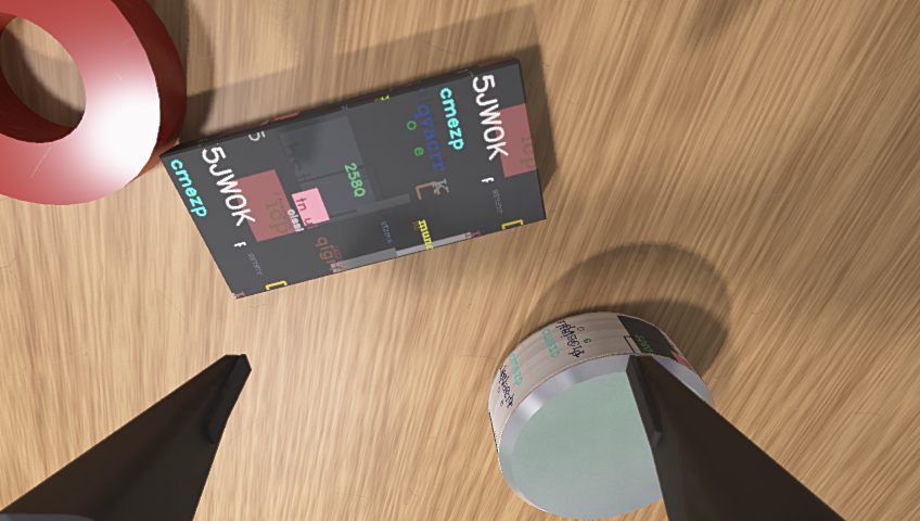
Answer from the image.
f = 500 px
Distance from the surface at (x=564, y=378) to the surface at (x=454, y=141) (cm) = 9
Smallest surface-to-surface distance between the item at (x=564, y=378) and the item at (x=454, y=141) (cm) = 5
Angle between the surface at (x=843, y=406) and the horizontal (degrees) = 0
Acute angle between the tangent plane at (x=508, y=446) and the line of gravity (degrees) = 47
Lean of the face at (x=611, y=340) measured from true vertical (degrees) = 0
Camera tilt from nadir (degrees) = 28
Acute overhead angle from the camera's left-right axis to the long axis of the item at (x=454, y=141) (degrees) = 13
